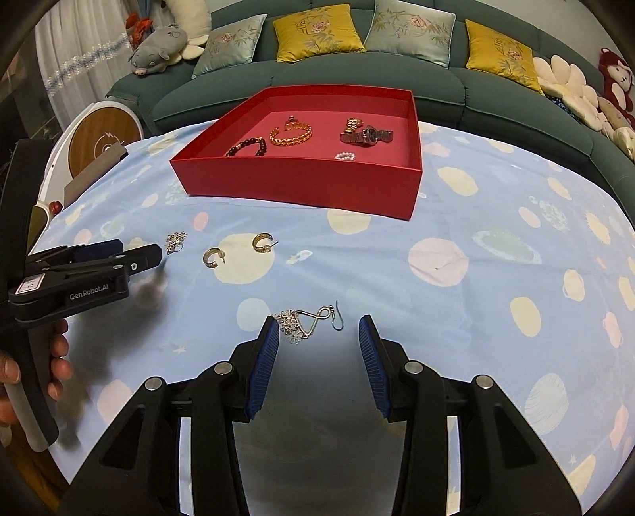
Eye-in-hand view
(1) Tell me the distance from the viewpoint to point (518,247).
Solution: 160 millimetres
(2) I want to know how far point (208,290) is from the camera.
Solution: 167 millimetres
(3) How far does point (382,189) lie from the point of view of this shot?
Solution: 171 millimetres
(4) Quick check: how far is point (208,290) from point (488,158)?
Solution: 348 millimetres
